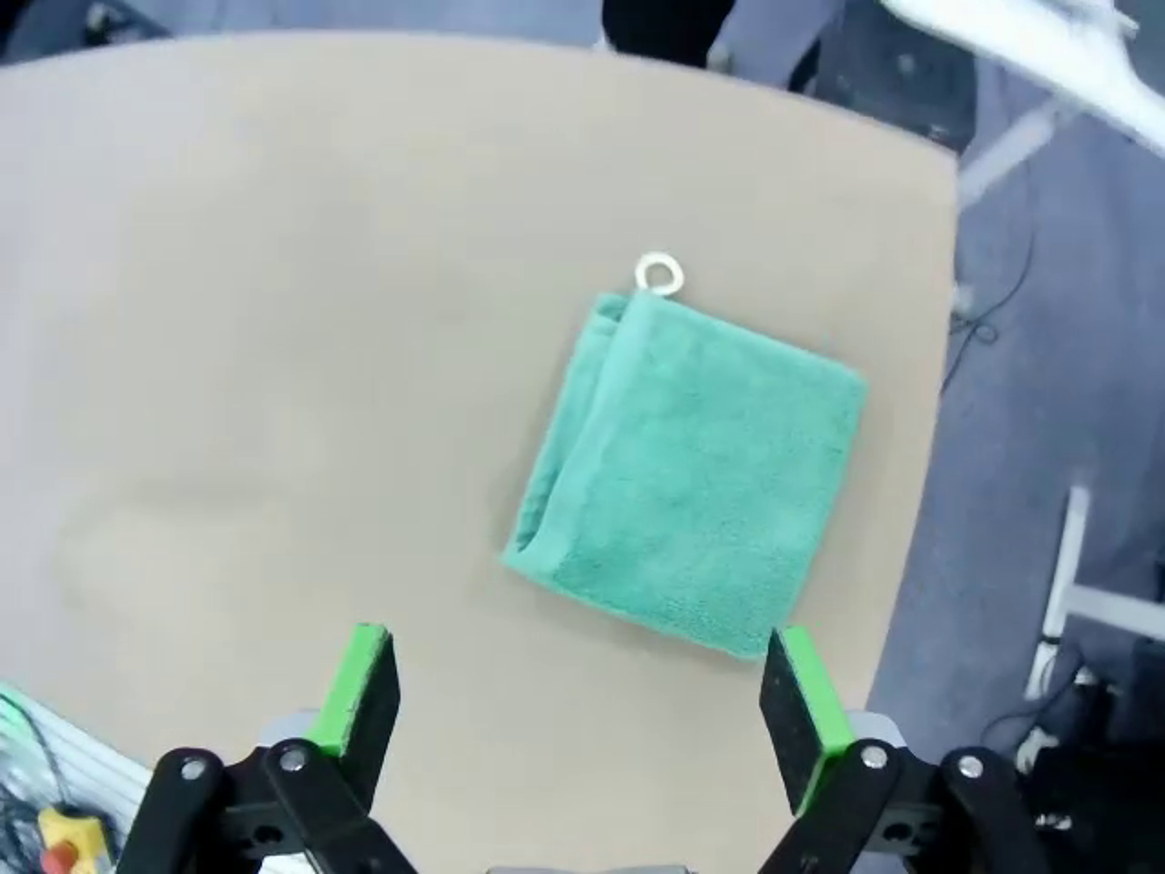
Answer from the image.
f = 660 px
(1) Before I do anything, I need to know how wide the mint-green terry-cloth towel located at 685,481 is.
Solution: Just about 16.9 centimetres.
